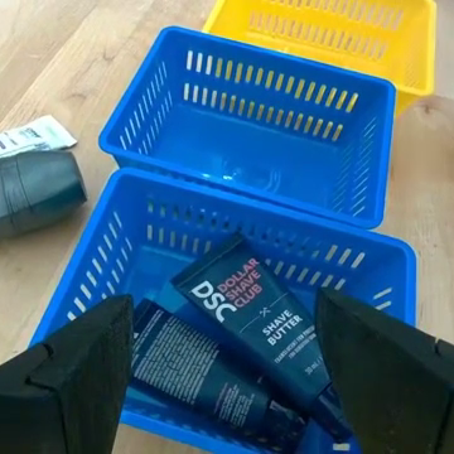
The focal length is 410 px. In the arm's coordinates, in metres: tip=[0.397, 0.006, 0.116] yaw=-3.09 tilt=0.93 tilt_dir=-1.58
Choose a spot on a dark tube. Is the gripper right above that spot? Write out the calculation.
Dark tube: pixel (227, 283)
Going straight down, the gripper lands at: (189, 385)
Error right in the picture ≈ 0.017 m
Error up in the picture ≈ 0.044 m
Picture right, in the arm's axes = (cos(yaw), sin(yaw)) = (cos(-3.09), sin(-3.09)) = (-0.999, -0.052)
Picture up, in the arm's axes = (-sin(yaw), cos(yaw)) = (0.052, -0.999)
Move = error right × picture right + error up × picture up = 0.017 × (-0.999, -0.052) + 0.044 × (0.052, -0.999) = (-0.015, -0.045) m
New position = tip + move = (0.397, 0.006) + (-0.015, -0.045) = (0.382, -0.039) m
Length of the move = √((-0.015)² + (-0.045)²) = 0.047 m
Lined up (within 0.02 m)? 0.047 ≥ 0.02, so no
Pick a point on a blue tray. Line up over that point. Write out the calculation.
Blue tray: pixel (247, 119)
Going straight down, the gripper lands at: (189, 385)
Error right in the picture ≈ 0.045 m
Error up in the picture ≈ 0.192 m
Picture right, in the arm's axes = (cos(yaw), sin(yaw)) = (cos(-3.09), sin(-3.09)) = (-0.999, -0.052)
Picture up, in the arm's axes = (-sin(yaw), cos(yaw)) = (0.052, -0.999)
Move = error right × picture right + error up × picture up = 0.045 × (-0.999, -0.052) + 0.192 × (0.052, -0.999) = (-0.035, -0.194) m
New position = tip + move = (0.397, 0.006) + (-0.035, -0.194) = (0.362, -0.188) m
Length of the move = √((-0.035)² + (-0.194)²) = 0.197 m
Lined up before the move (within 0.02 m)? 0.197 ≥ 0.02, so no
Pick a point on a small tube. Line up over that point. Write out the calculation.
Small tube: pixel (43, 136)
Going straight down, the gripper lands at: (189, 385)
Error right in the picture ≈ -0.101 m
Error up in the picture ≈ 0.166 m
Picture right, in the arm's axes = (cos(yaw), sin(yaw)) = (cos(-3.09), sin(-3.09)) = (-0.999, -0.052)
Picture up, in the arm's axes = (-sin(yaw), cos(yaw)) = (0.052, -0.999)
Move = error right × picture right + error up × picture up = -0.101 × (-0.999, -0.052) + 0.166 × (0.052, -0.999) = (0.110, -0.161) m
New position = tip + move = (0.397, 0.006) + (0.110, -0.161) = (0.507, -0.155) m
Length of the move = √(0.110² + (-0.161)²) = 0.195 m
Lined up before the move (within 0.02 m)? 0.195 ≥ 0.02, so no
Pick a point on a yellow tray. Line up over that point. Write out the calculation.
Yellow tray: pixel (371, 37)
Going straight down, the gripper lands at: (189, 385)
Error right in the picture ≈ 0.150 m
Error up in the picture ≈ 0.273 m
Picture right, in the arm's axes = (cos(yaw), sin(yaw)) = (cos(-3.09), sin(-3.09)) = (-0.999, -0.052)
Picture up, in the arm's axes = (-sin(yaw), cos(yaw)) = (0.052, -0.999)
Move = error right × picture right + error up × picture up = 0.150 × (-0.999, -0.052) + 0.273 × (0.052, -0.999) = (-0.136, -0.281) m
New position = tip + move = (0.397, 0.006) + (-0.136, -0.281) = (0.261, -0.275) m
Length of the move = √((-0.136)² + (-0.281)²) = 0.312 m
Lined up before the move (within 0.02 m)? 0.312 ≥ 0.02, so no
